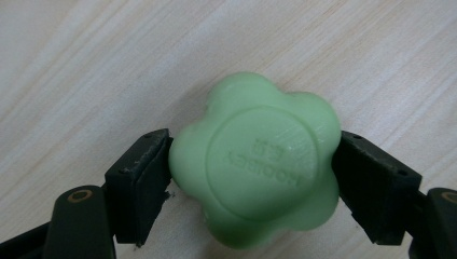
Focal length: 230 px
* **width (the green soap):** 5 cm
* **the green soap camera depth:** 7 cm
